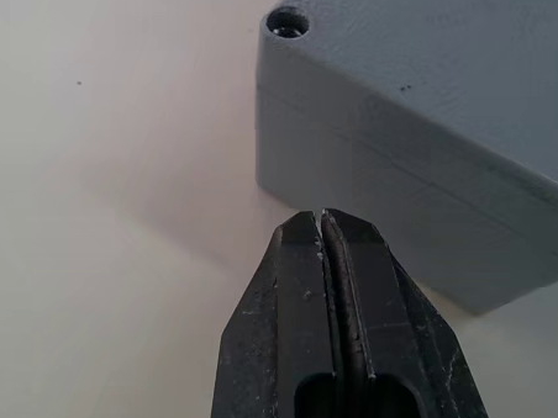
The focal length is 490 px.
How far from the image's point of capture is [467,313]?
12.3 centimetres

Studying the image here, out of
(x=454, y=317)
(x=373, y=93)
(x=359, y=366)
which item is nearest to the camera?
(x=359, y=366)

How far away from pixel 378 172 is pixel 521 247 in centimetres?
3.1

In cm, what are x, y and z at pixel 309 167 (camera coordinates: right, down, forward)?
(0.7, -1.0, 11.1)

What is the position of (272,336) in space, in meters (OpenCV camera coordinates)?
(-0.001, 0.016, 0.063)

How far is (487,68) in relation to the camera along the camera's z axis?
8.8 centimetres

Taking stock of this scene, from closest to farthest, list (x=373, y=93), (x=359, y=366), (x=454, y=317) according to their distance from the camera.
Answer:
(x=359, y=366)
(x=373, y=93)
(x=454, y=317)

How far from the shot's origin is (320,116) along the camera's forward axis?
0.314ft

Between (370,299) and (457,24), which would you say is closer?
(370,299)

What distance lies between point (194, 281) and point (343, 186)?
0.045m

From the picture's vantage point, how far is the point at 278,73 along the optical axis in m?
0.092

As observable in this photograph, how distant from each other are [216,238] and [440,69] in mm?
69

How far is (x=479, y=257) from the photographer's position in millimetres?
103

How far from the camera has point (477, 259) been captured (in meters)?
0.104

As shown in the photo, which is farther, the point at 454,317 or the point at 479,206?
the point at 454,317

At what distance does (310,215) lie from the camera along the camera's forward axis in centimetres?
9.2

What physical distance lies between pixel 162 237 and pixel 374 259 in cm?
6.7

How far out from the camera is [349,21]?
0.298 ft

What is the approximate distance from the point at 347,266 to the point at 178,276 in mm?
60

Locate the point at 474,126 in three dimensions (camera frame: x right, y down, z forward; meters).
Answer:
(0.033, -0.014, 0.082)

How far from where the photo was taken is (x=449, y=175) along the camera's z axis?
8.9 centimetres

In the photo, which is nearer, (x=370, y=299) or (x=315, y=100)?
(x=370, y=299)
